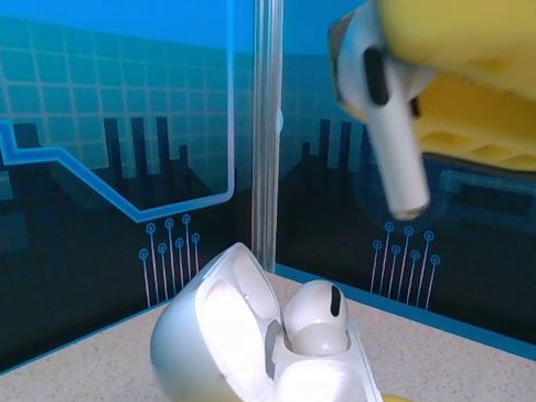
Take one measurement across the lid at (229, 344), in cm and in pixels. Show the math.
Physical size ≈ 2.1 cm
Edges: (178, 293), (271, 386)
Size in pixels = sqrt((271 - 178)^2 + (386 - 293)^2) = 132 px
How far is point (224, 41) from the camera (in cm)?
71.5
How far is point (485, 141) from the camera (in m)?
0.085
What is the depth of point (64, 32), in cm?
51.6
